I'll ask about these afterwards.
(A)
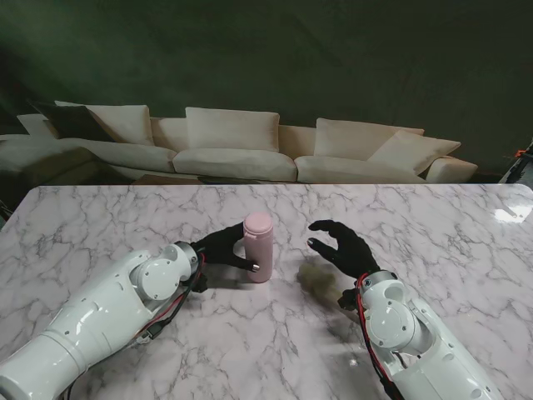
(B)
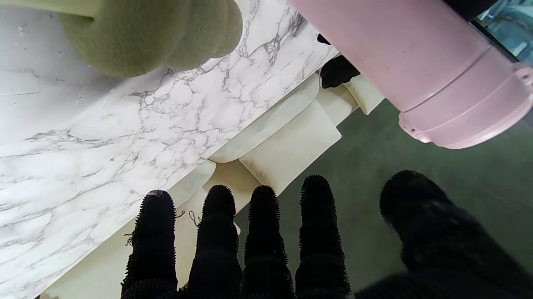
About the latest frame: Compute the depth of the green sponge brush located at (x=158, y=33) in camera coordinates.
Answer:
81 millimeters.
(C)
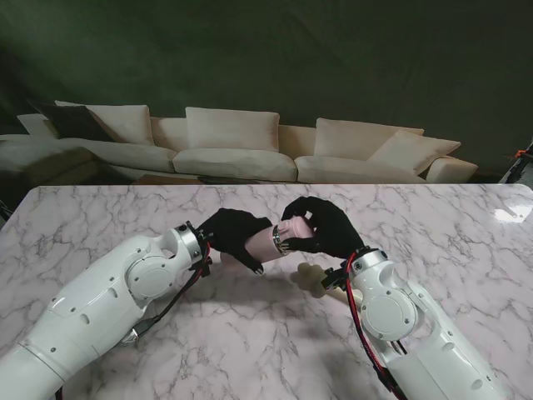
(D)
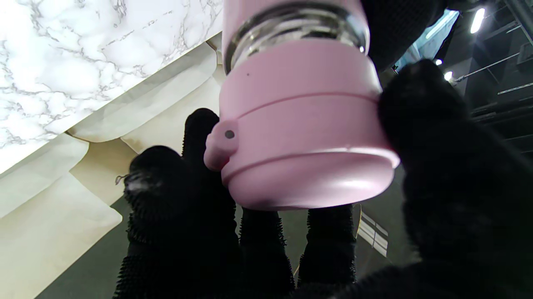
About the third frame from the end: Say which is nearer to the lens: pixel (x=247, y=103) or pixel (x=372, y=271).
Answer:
Pixel (x=247, y=103).
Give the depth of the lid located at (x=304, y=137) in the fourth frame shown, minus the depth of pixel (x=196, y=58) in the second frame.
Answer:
-42 millimeters.
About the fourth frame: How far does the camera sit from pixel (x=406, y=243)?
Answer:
782 millimeters.
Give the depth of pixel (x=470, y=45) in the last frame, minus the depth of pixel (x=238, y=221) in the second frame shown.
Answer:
2593 millimeters.
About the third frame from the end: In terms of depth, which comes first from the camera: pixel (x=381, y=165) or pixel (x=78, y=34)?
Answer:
Pixel (x=78, y=34).
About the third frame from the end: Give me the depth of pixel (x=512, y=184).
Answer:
723 millimeters.
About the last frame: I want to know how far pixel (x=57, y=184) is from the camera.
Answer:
455 millimeters.
